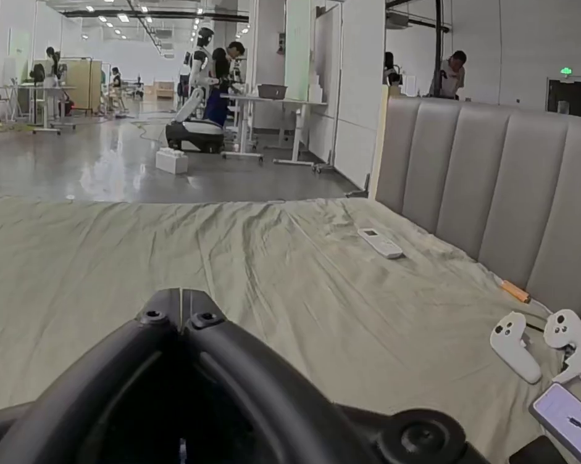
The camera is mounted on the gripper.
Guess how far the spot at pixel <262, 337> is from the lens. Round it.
roughly 51 cm

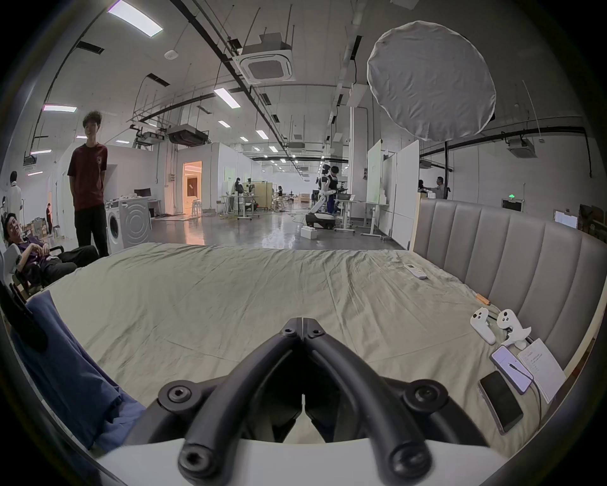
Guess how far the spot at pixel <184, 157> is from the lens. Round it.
roughly 598 cm

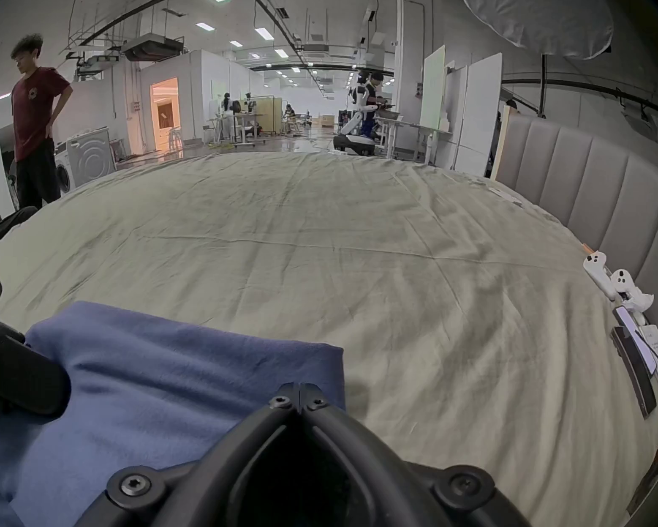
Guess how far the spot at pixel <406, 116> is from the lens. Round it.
roughly 468 cm

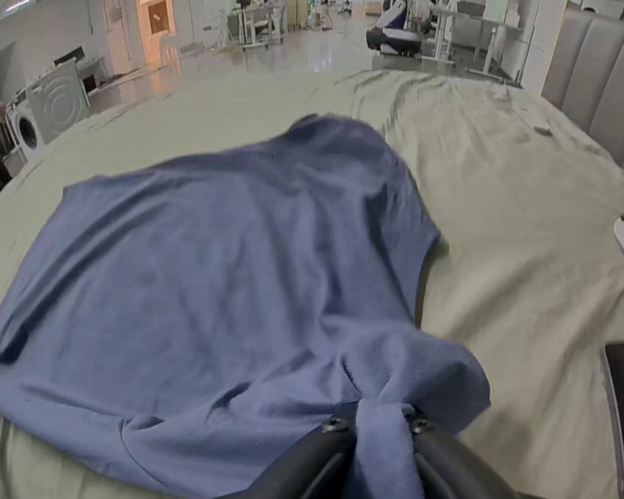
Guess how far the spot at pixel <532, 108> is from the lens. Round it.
roughly 59 cm

